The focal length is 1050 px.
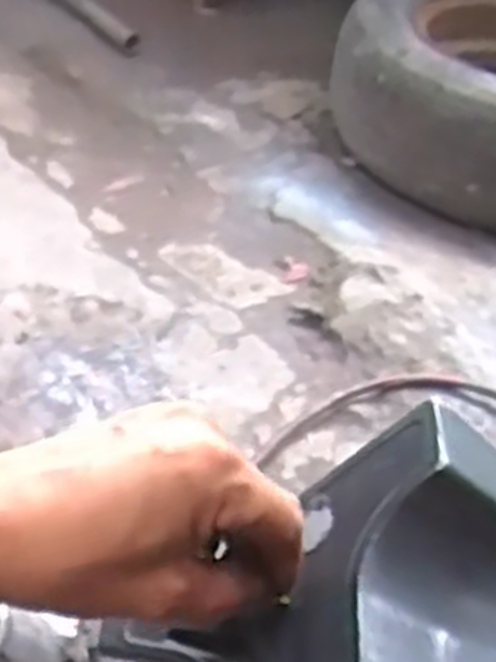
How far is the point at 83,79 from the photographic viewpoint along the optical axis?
1704 millimetres

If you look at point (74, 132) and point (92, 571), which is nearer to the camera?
point (92, 571)

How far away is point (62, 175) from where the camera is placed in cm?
149.5

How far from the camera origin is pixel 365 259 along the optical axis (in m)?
1.365

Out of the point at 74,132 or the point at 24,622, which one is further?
the point at 74,132

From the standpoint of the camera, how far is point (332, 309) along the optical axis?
1264 millimetres

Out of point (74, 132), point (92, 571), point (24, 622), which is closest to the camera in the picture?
point (92, 571)

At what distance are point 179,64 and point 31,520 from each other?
152.7 centimetres

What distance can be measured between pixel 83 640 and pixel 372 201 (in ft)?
2.855

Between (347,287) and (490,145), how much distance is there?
259 mm

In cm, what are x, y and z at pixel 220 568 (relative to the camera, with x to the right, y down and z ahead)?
(-1.0, 8.6, 37.2)

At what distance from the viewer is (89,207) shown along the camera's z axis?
1.438 meters

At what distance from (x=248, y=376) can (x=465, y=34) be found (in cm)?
79.7

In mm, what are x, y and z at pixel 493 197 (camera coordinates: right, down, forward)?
(317, -168, 1408)

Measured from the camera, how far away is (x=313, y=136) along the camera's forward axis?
5.377 ft

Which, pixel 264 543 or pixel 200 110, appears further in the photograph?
pixel 200 110

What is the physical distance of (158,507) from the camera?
1.170 feet

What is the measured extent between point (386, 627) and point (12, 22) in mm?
1701

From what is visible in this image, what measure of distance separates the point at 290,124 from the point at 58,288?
0.547 metres

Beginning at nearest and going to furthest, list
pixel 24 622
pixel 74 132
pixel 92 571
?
pixel 92 571
pixel 24 622
pixel 74 132

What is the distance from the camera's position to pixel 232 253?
1.387 metres

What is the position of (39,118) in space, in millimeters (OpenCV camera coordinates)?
(-314, -313, 1619)

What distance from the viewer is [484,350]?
1.246m
